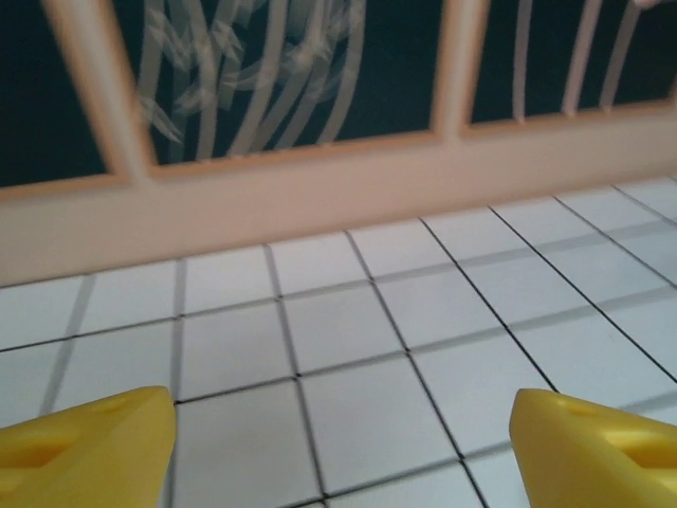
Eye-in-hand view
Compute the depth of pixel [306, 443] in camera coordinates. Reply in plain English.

305mm.

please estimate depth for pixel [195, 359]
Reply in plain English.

Around 369mm.

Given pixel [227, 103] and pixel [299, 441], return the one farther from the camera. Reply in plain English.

Probably pixel [227, 103].

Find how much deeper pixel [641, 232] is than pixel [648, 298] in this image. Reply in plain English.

Approximately 93mm.

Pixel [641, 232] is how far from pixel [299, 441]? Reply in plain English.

Roughly 479mm in a straight line.

